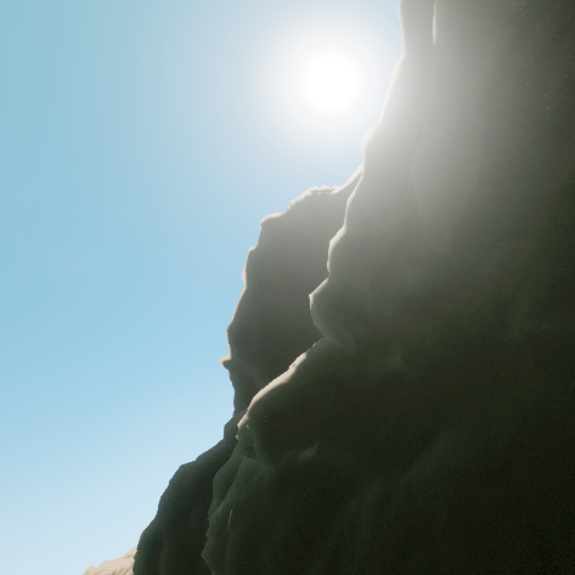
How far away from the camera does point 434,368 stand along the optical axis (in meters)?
9.25

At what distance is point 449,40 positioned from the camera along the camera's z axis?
203 inches

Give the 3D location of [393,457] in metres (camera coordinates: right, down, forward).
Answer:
(2.47, 3.96, 8.83)

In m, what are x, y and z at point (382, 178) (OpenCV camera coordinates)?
(2.09, -2.38, 8.39)

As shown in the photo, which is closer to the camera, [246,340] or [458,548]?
[458,548]

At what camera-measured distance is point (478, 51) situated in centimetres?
496

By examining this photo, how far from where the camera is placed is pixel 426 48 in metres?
7.44

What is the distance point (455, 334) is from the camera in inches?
340

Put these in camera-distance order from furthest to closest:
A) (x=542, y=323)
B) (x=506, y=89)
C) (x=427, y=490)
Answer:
1. (x=427, y=490)
2. (x=542, y=323)
3. (x=506, y=89)

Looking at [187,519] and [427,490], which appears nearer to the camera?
[427,490]

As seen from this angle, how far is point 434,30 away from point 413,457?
8150 millimetres

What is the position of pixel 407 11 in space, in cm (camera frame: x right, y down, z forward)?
(235, -533, 743)

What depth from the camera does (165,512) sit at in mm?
25167

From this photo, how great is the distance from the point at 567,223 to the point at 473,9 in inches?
122

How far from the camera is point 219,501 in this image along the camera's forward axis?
1729 cm

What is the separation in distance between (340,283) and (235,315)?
3905cm

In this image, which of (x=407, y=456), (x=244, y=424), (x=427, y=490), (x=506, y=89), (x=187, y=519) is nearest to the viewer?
(x=506, y=89)

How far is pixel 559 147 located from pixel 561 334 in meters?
3.08

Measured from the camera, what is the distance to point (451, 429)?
8.17 meters

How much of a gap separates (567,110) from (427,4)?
4341mm

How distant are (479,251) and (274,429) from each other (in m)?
6.59

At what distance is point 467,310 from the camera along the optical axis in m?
8.22

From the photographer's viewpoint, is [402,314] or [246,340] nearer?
[402,314]
